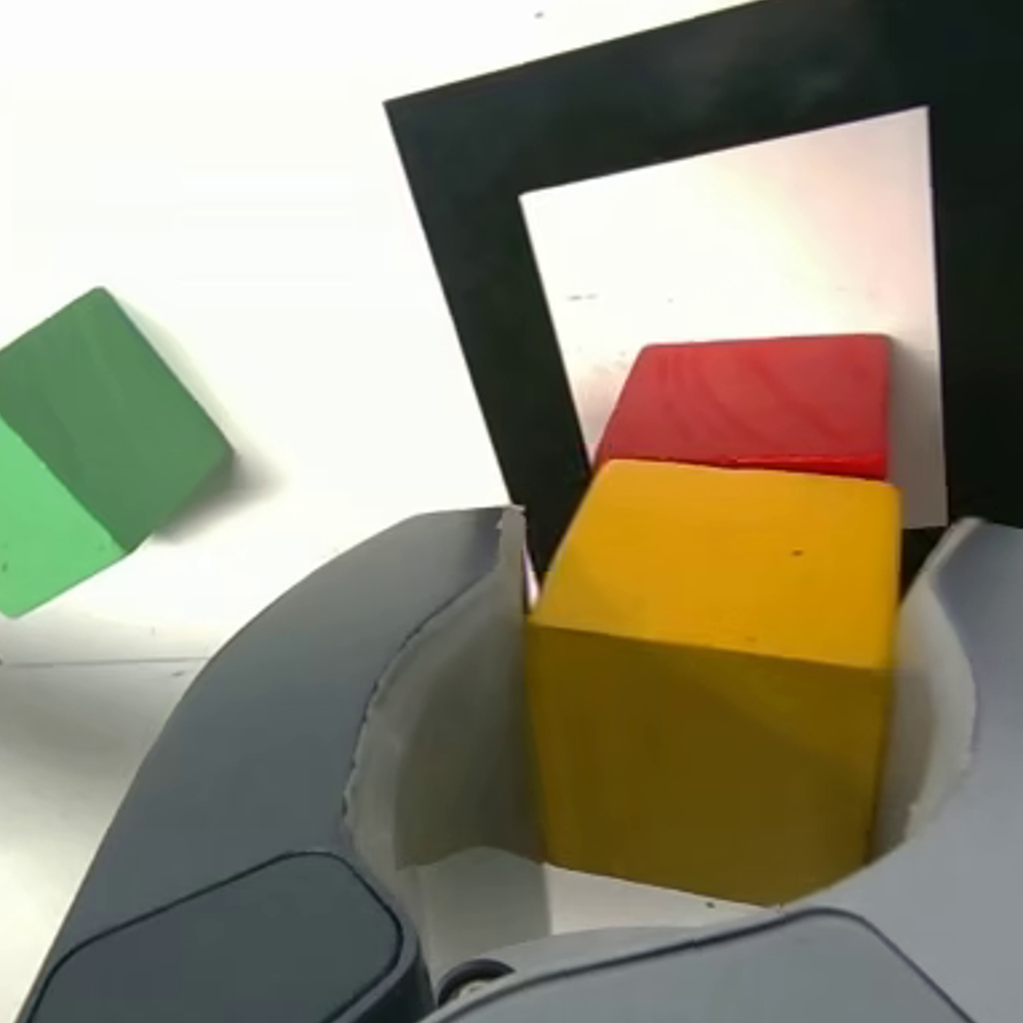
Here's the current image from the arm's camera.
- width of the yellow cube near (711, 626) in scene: 1.4 inches.
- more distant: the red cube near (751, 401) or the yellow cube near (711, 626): The red cube.
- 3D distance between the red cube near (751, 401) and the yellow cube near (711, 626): 2.4 inches.
